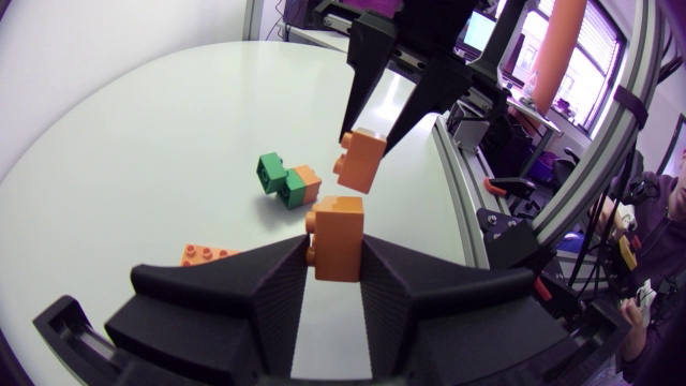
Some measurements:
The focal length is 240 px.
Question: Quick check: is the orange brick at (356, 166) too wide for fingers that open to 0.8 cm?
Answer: Yes.

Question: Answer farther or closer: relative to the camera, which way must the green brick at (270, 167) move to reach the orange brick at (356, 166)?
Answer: closer

